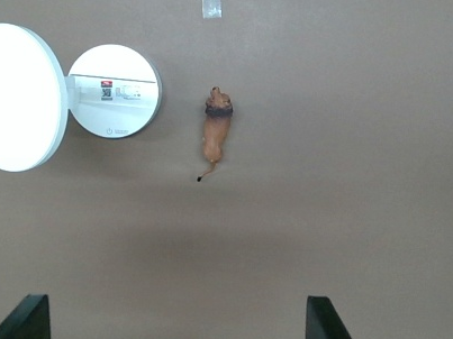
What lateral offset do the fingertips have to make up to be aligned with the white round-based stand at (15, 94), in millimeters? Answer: left 140 millimeters
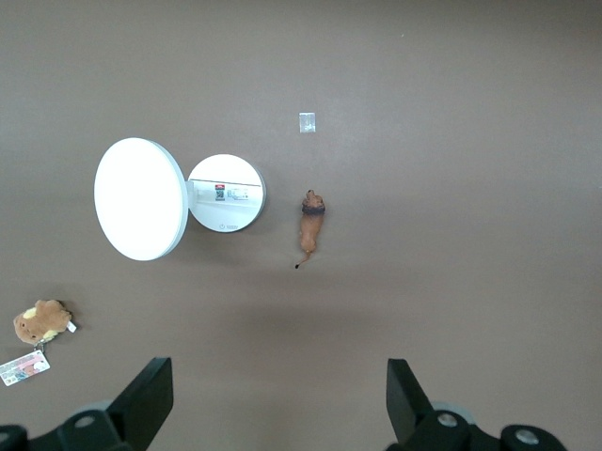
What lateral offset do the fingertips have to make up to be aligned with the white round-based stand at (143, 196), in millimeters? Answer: left 141 millimeters
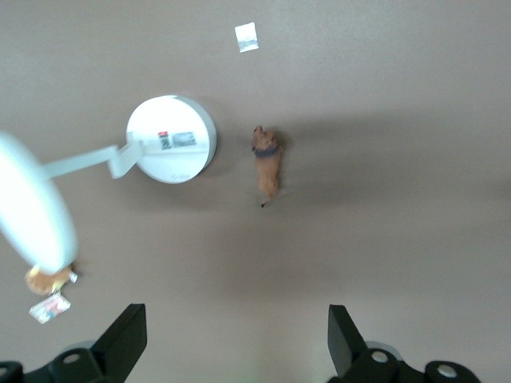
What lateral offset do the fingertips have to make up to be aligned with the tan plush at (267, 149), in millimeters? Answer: right 21 millimeters
